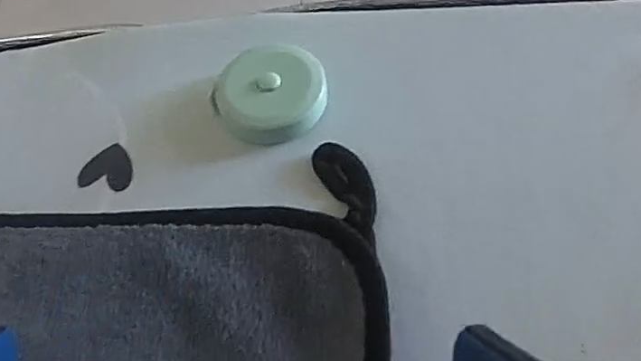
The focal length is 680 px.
[request] How about the small green round lid, does it exceed 3 inches across?
Options: Yes | No
[reply] No
[request] Say the depth of the small green round lid.
Options: 12.0 inches | 20.8 inches
[reply] 12.0 inches
